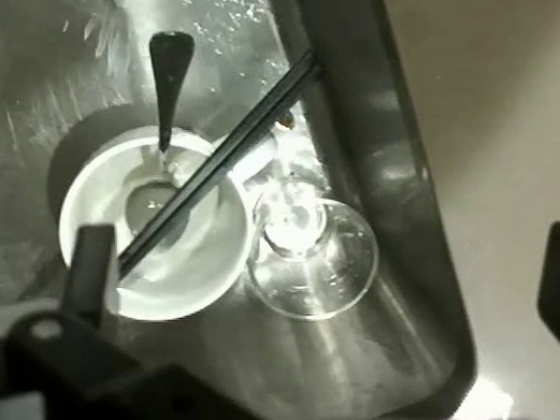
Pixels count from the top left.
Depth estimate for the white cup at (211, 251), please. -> 46.7 cm
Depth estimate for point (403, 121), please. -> 34.2 cm
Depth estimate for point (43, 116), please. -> 49.4 cm
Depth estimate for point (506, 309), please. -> 36.6 cm
